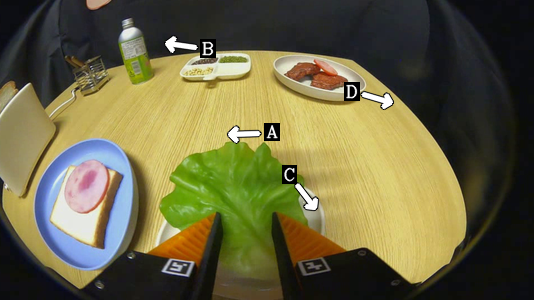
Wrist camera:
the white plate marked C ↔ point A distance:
0.151 m.
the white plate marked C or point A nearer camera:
The white plate marked C.
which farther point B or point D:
Point B.
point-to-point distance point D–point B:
0.761 m.
